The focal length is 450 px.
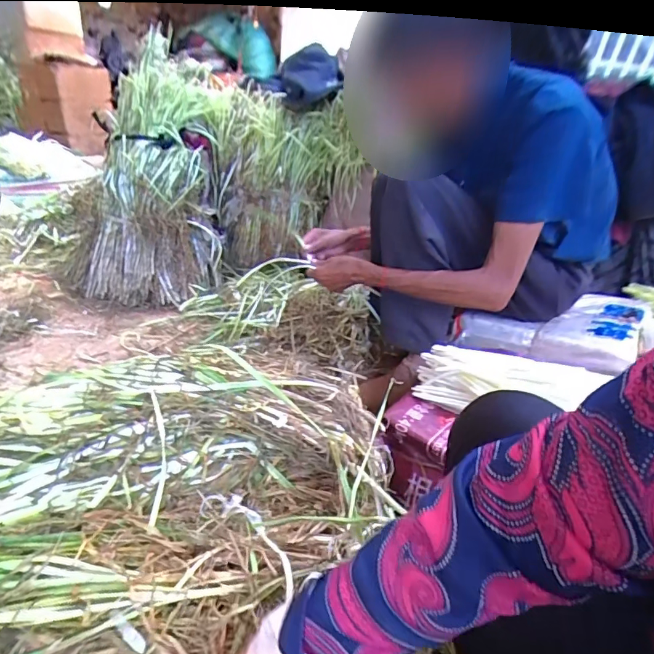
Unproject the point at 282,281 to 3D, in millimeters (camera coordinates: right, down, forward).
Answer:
(-136, -140, 1379)

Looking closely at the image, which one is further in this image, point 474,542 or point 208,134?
point 208,134

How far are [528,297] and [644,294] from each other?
60.2 centimetres

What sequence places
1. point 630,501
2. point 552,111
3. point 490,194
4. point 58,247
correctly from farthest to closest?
point 58,247 > point 490,194 > point 552,111 > point 630,501

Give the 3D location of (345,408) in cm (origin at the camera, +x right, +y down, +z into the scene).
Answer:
(2.4, 11.0, 60.1)

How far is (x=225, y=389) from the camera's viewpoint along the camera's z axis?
587mm

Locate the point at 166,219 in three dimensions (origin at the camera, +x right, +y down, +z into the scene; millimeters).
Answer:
(-478, -320, 1330)

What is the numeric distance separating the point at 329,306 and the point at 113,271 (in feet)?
2.263

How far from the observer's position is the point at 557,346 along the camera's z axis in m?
0.963

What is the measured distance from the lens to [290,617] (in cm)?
30.6

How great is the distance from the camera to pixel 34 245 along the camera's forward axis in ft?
5.662

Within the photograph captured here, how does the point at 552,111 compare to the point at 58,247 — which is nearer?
the point at 552,111

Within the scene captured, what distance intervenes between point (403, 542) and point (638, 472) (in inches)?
5.56

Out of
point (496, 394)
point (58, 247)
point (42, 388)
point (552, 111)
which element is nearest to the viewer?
point (496, 394)

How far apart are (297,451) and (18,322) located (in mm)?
1079

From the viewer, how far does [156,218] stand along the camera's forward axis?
4.302 ft

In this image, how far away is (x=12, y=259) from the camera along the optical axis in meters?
1.666

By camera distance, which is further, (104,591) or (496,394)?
(104,591)

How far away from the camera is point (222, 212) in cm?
149.6

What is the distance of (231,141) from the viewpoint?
1.458 meters

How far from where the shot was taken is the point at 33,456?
22.16 inches

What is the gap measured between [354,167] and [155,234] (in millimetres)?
622

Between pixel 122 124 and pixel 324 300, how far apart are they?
31.27 inches
